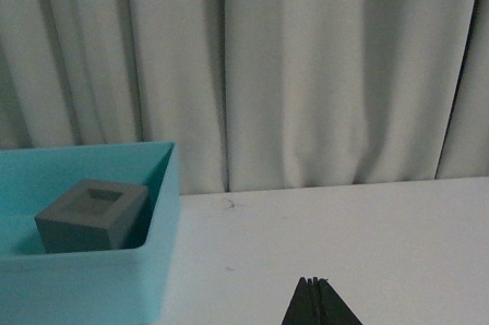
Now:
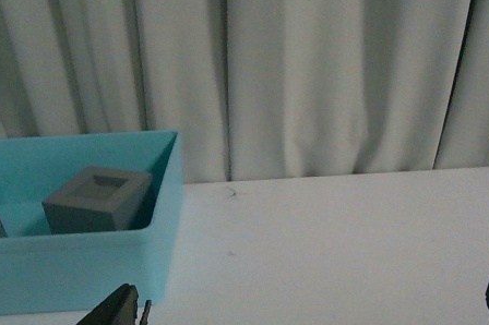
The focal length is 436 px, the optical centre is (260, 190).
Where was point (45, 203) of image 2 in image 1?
[38, 218]
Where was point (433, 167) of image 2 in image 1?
[435, 177]
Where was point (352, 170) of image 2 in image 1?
[352, 180]
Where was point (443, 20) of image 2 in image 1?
[446, 28]
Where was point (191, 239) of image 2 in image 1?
[189, 253]
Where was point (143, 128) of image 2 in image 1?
[139, 138]
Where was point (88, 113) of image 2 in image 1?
[83, 124]
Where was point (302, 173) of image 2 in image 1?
[302, 184]
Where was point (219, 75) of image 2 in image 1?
[217, 85]
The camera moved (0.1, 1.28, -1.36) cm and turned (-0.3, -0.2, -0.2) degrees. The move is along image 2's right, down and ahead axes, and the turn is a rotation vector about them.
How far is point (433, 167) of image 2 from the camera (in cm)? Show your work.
Same point in image 1: (435, 177)
Lens distortion: small
With the camera's turn undone = (435, 177) rotated by (0.3, 0.2, 0.2) degrees = (437, 175)
Shift in y = 175 - 167 = 8 px, too small to triangulate
Depth by eye ≈ 70.7 cm
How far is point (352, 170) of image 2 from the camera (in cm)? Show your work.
Same point in image 1: (352, 180)
Lens distortion: small
With the camera's turn undone = (352, 180) rotated by (0.3, 0.2, 0.2) degrees = (354, 178)
Shift in y = 178 - 170 = 8 px, too small to triangulate
Depth by eye ≈ 70.7 cm
